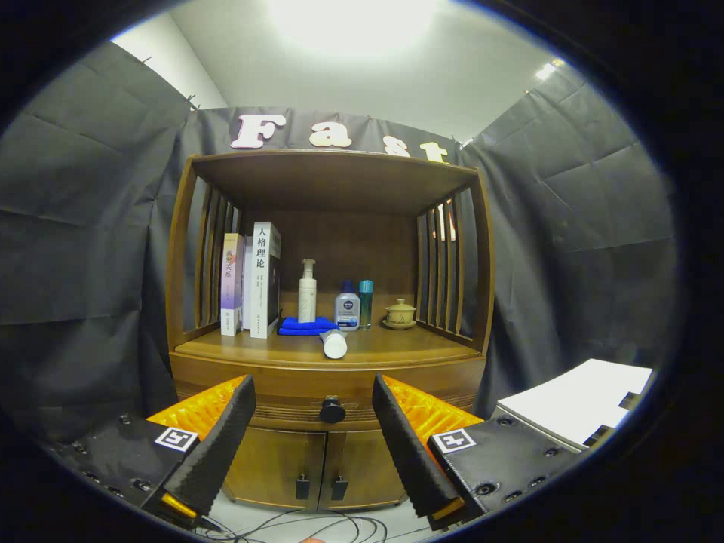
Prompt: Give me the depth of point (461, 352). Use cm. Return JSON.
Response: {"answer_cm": 40.8}

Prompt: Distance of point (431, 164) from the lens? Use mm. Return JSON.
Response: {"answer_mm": 425}

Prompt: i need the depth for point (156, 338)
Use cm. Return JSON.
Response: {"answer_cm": 67.2}

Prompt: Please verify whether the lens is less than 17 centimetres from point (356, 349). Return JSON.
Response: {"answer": false}

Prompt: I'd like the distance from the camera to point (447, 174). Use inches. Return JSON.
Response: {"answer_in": 18.0}

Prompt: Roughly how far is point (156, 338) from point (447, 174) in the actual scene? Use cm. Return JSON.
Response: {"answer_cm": 111.9}

